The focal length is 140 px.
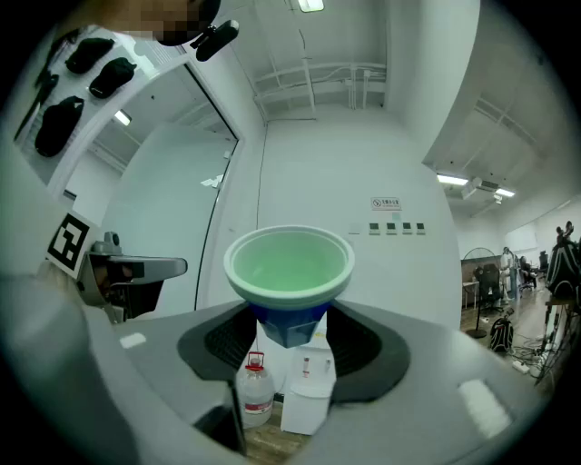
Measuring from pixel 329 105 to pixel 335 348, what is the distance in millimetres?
2711

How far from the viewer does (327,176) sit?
1247mm

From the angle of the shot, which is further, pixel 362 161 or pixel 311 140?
pixel 311 140

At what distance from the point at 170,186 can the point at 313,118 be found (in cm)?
193.8

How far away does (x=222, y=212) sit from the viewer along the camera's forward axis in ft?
3.66

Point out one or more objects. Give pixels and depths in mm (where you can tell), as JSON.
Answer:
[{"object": "cup", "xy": [289, 267], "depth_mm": 108}, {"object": "white water dispenser", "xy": [308, 386]}]

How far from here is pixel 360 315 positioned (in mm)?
69

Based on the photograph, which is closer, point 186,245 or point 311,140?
point 186,245

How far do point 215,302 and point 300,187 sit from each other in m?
1.27

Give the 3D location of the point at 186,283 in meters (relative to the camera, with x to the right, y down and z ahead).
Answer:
(-0.749, 0.381, 0.813)

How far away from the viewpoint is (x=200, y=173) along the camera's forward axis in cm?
98.5

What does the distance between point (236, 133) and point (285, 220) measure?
1.11m

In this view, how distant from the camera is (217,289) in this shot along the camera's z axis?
1004 mm

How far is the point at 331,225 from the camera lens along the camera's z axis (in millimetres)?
1093

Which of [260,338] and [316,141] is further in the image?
[316,141]

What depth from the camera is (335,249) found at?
9.7cm

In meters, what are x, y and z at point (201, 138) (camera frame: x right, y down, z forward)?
(-0.810, -0.851, 0.984)

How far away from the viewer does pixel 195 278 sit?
2.901ft
